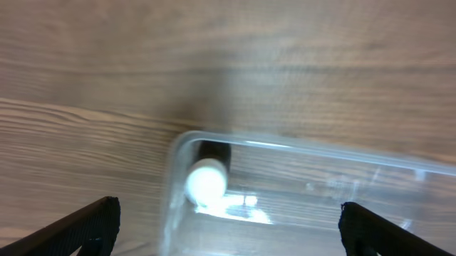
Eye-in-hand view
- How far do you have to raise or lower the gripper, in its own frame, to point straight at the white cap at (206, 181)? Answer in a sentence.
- The up/down move of the end effector in its own frame that lines it up with the white cap at (206, 181) is 3.3 centimetres down.
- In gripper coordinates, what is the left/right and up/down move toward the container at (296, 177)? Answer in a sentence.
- To line the gripper up with the container at (296, 177) in its own frame, it should move 8.5 centimetres right and 10.9 centimetres down.
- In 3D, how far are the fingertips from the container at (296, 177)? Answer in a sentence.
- Distance from the claw tips to the container at (296, 177) is estimated at 21.2 centimetres.
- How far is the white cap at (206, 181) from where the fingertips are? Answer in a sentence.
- From the end effector fingertips to the white cap at (206, 181) it is 7.0 centimetres.
